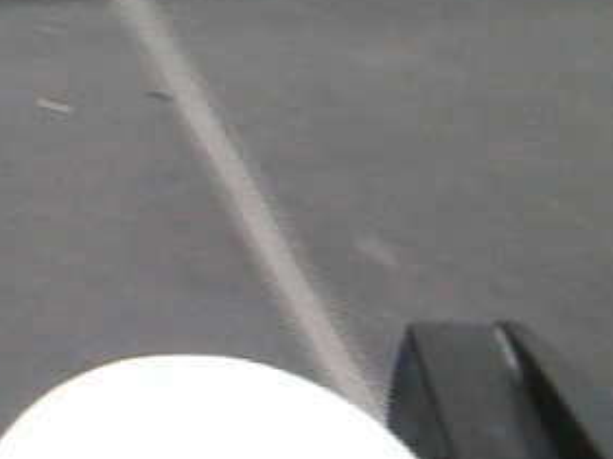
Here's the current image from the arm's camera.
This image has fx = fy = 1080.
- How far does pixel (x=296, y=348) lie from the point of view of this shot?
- 67.7 cm
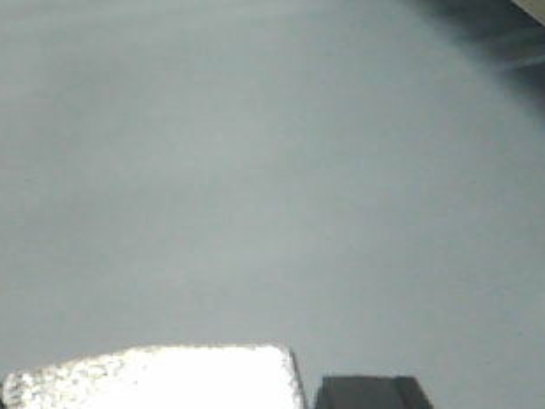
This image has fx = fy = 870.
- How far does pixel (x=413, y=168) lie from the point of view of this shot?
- 205.6 cm
